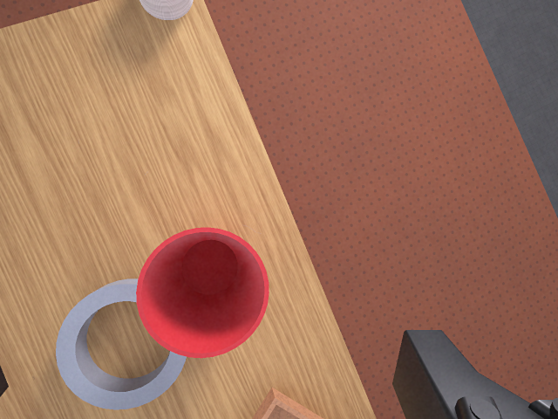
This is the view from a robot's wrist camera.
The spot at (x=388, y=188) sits 35.4 centimetres from the camera.
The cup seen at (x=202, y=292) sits 31.6 centimetres from the camera.
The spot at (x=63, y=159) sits 30.1 centimetres from the camera.
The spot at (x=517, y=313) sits 37.8 centimetres from the camera.
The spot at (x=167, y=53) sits 31.8 centimetres from the camera.
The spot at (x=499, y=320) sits 37.4 centimetres from the camera.
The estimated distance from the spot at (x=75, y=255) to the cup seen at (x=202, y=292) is 11.8 centimetres.
